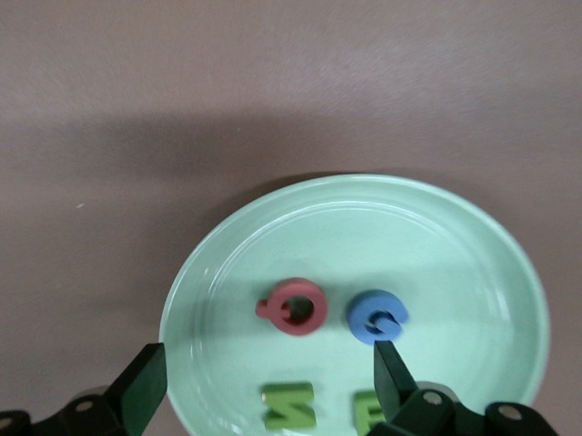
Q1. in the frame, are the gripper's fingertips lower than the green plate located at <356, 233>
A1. yes

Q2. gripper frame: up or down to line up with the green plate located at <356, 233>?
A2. up

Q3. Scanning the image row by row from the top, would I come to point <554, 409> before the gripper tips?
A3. no

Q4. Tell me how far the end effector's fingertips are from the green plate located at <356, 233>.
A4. 7.1 centimeters

